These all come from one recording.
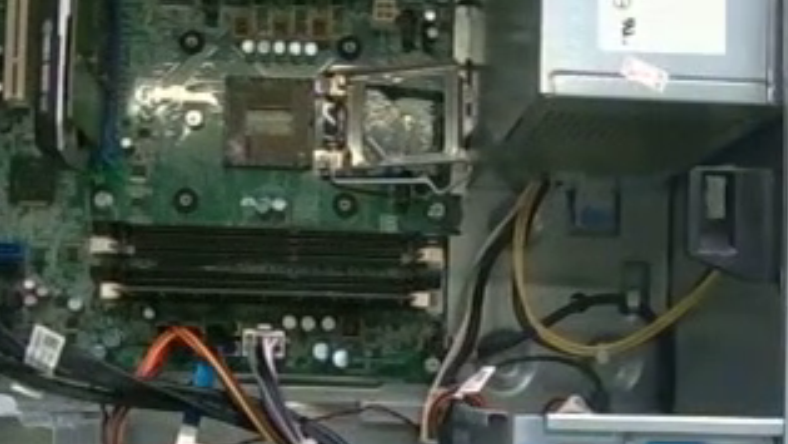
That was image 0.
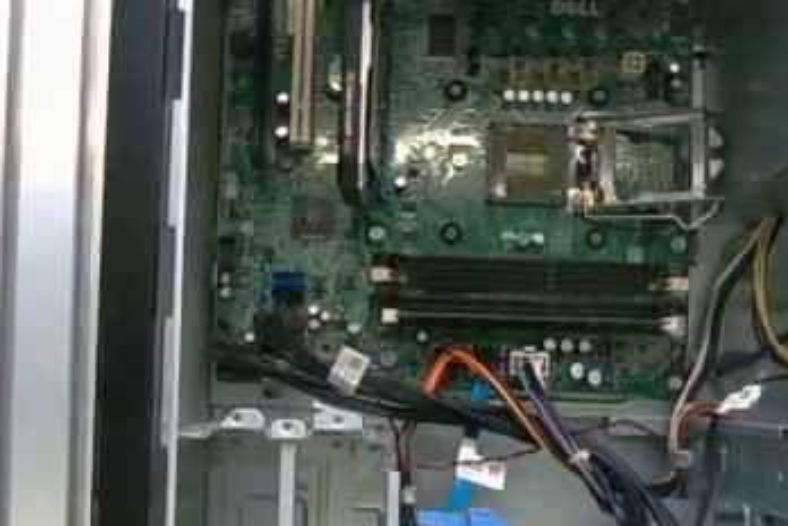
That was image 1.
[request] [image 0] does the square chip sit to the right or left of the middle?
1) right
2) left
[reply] 2
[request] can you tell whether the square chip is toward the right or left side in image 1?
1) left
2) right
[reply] 2
